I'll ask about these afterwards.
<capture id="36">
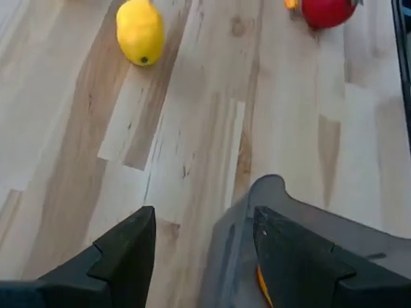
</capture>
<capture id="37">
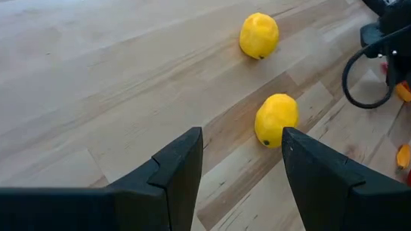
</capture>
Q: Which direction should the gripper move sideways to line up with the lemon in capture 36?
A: Left
